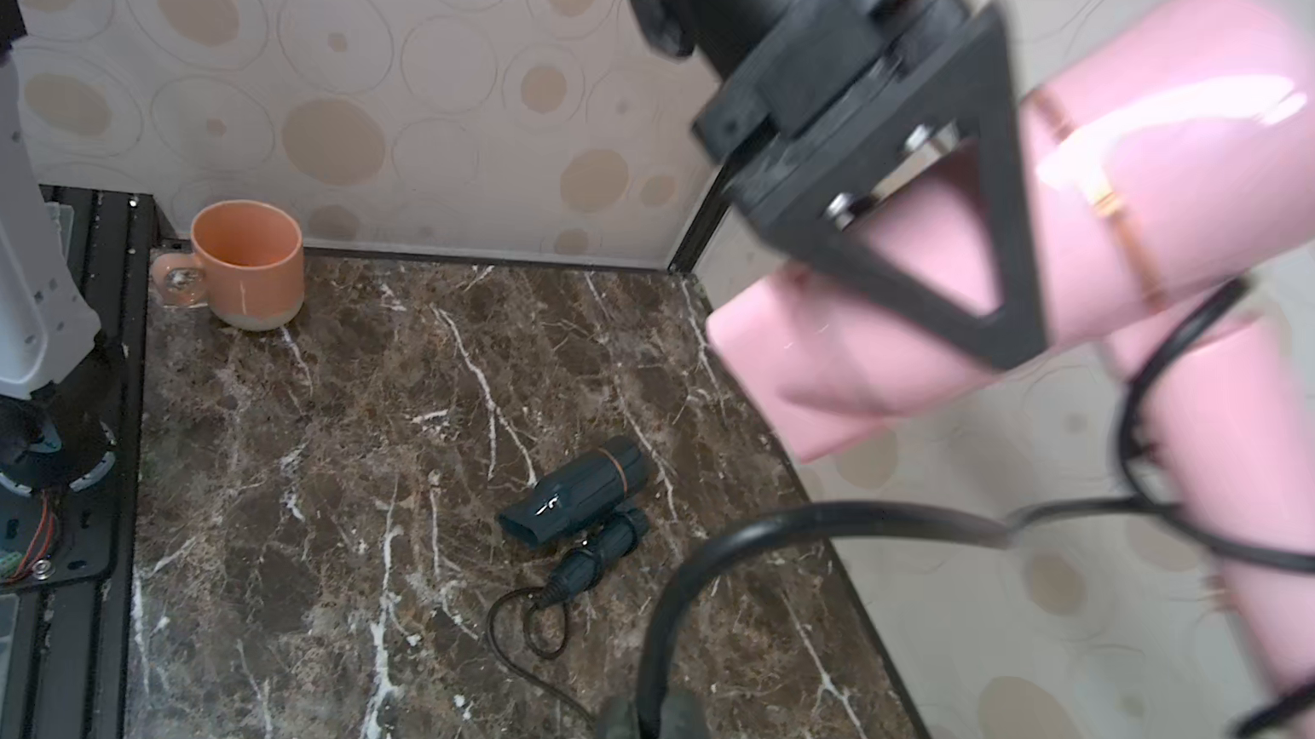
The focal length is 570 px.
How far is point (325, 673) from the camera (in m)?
0.461
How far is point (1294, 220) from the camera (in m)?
0.133
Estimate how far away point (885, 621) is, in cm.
74.8
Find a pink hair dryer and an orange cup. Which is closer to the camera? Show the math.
Pink hair dryer: pixel (1188, 142), depth ≈ 13.1 cm
Orange cup: pixel (250, 270), depth ≈ 52.6 cm
Depths: 13.1 < 52.6
Closer to the camera: pink hair dryer
